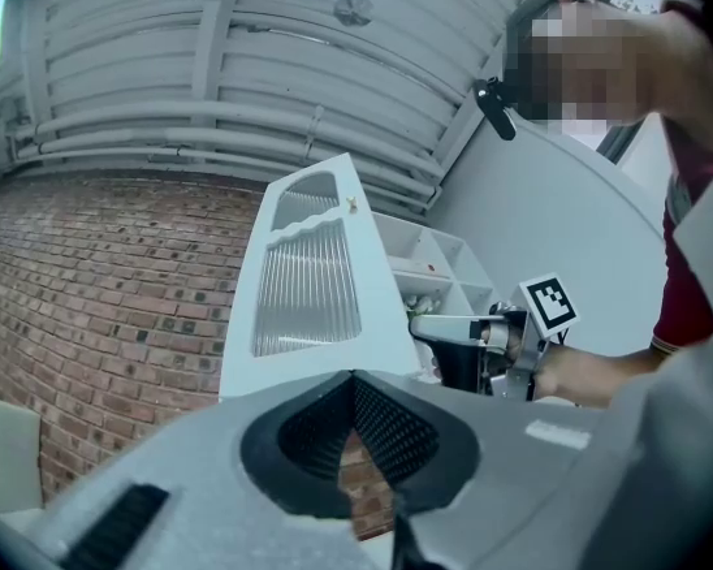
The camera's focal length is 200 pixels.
Input: Tell me how far it is between pixel (489, 344) and pixel (311, 159).
(a) 1281 millimetres (b) 1816 millimetres (c) 904 millimetres (d) 637 millimetres
Output: a
Input: Tell me how far it is between pixel (445, 201) and pixel (195, 134).
(a) 1219 millimetres (b) 788 millimetres (c) 1885 millimetres (d) 509 millimetres
Output: c
Input: Tell me how far it is between pixel (514, 365) and pixel (198, 251).
(a) 471 millimetres (b) 1006 millimetres
Output: b
Input: Would you say pixel (514, 365) is behind pixel (493, 220), depth-wise, from the camera's view?
(a) No (b) Yes
Output: a
Input: Pixel (489, 344) and pixel (445, 201): which one is nearer to the camera?
(a) pixel (489, 344) (b) pixel (445, 201)
Output: a
